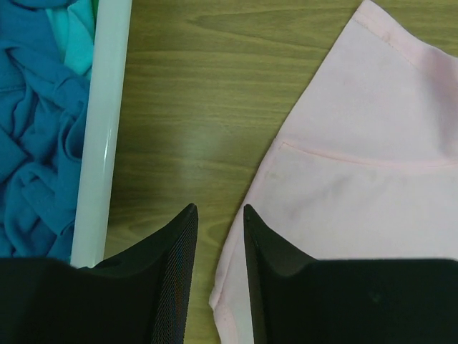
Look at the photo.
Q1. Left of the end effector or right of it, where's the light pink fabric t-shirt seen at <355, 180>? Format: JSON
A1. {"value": "right"}

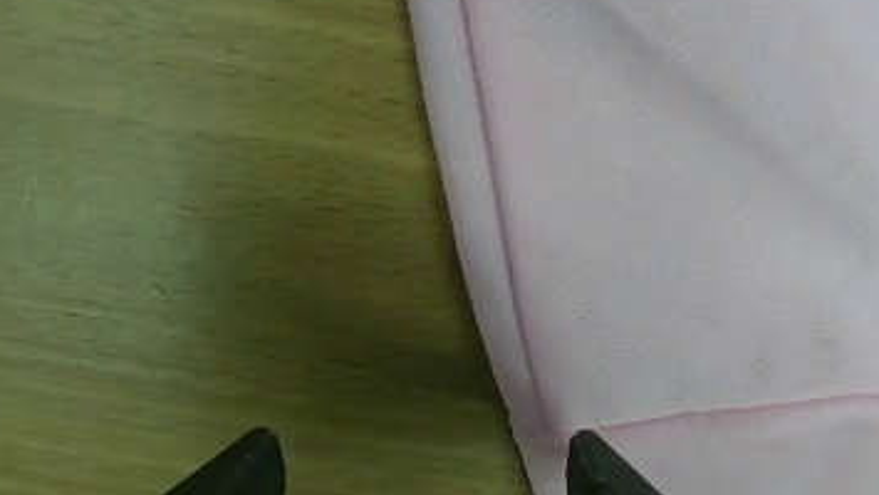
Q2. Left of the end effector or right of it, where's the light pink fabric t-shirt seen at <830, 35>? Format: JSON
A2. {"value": "right"}

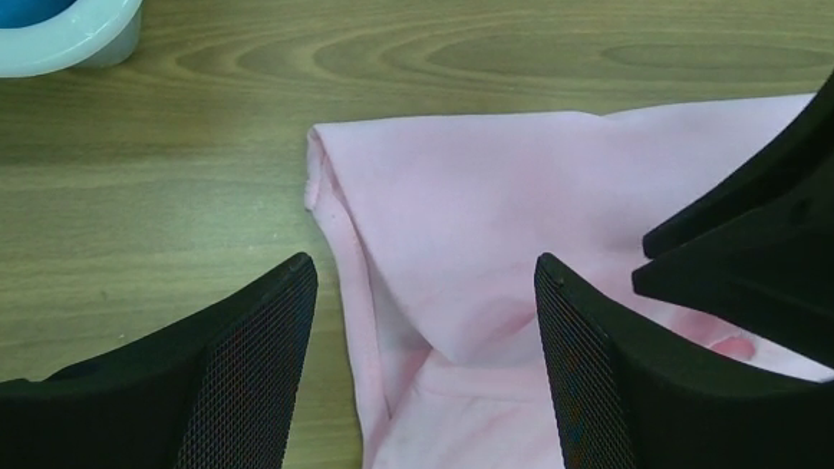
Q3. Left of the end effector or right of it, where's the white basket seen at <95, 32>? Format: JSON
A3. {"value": "left"}

